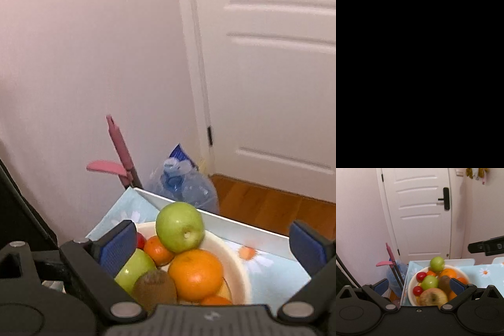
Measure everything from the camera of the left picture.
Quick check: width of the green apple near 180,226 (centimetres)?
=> About 5.2 cm.
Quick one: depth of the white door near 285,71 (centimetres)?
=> About 110.3 cm.
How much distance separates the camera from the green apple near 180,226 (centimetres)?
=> About 29.2 cm.
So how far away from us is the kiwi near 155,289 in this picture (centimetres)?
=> About 23.5 cm.
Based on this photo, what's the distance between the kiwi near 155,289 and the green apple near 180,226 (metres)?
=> About 0.075 m.
